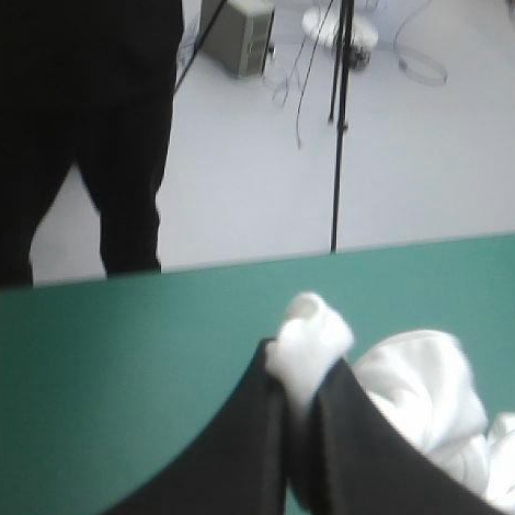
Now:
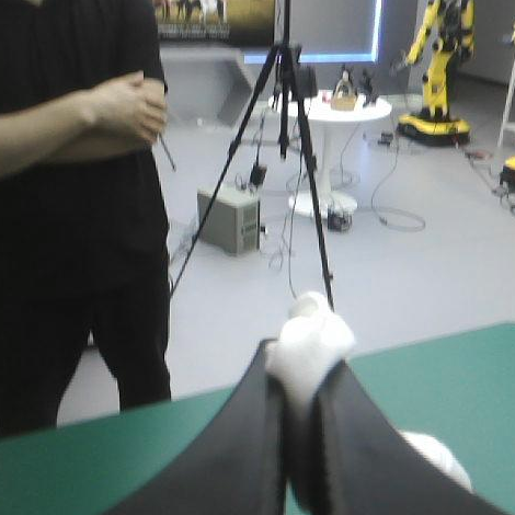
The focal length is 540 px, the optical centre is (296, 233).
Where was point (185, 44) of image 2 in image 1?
out of view
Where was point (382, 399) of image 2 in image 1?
[413, 298]
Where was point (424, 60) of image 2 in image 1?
out of view
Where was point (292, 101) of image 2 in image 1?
out of view
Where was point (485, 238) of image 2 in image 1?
[508, 105]
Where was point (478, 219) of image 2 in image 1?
[504, 82]
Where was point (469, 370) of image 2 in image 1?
[511, 278]
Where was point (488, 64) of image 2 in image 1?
out of view
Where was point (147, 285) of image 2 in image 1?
[146, 110]
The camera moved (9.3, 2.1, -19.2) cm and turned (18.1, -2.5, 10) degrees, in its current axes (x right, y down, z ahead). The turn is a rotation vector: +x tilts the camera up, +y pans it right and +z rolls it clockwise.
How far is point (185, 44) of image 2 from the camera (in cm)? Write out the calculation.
Same point in image 1: out of view, so can't triangulate
Depth by eye ≈ 418.2 cm
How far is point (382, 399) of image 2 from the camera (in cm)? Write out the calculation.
Same point in image 1: (413, 298)
Lens distortion: small
Corrected for the turn = (413, 298) rotated by (-18.1, 2.5, -10) degrees = (476, 458)
Shift in x = 476 - 382 = 94 px
Pixels from centre = 476 - 296 = 180 px
Depth = (focal length × move right - pixels from centre × move ahead) / shift = (540 × 9.3 - 180 × (-19.2)) / 94 = (5022 - (-3456)) / 94 = 8478 / 94 = 90.2 cm
